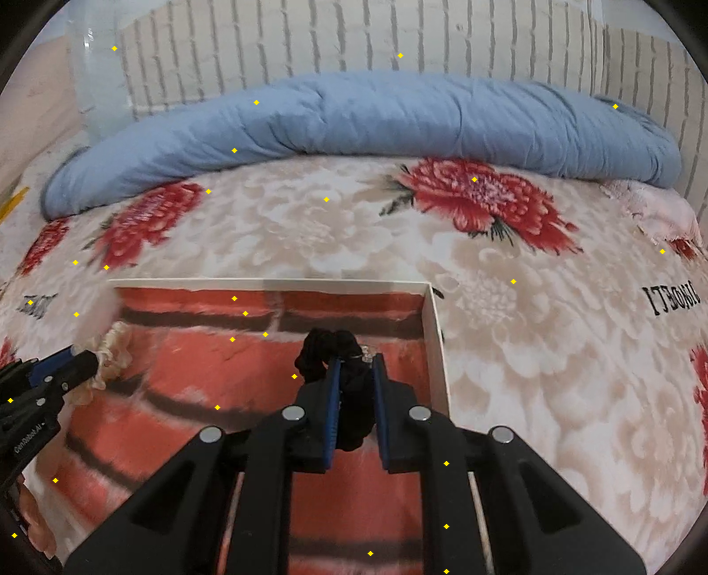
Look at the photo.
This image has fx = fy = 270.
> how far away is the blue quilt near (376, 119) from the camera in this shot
That's 392 mm.
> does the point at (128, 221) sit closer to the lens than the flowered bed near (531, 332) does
nope
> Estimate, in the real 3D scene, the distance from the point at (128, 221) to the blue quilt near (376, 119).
Approximately 478 mm.
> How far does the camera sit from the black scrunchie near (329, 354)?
I'd estimate 113 mm.
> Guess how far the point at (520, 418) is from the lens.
It's about 147 mm away.
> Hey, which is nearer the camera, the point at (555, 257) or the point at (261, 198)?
The point at (555, 257) is closer to the camera.
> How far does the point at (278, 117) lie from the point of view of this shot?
390 mm, roughly.
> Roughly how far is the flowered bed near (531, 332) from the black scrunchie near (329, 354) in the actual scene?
About 171 mm, straight-line.
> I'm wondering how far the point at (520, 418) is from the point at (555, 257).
197 mm
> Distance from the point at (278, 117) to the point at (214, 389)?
I get 432 mm.
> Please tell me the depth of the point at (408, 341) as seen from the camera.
194 mm, roughly.
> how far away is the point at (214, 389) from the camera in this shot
It's roughly 169 mm from the lens.
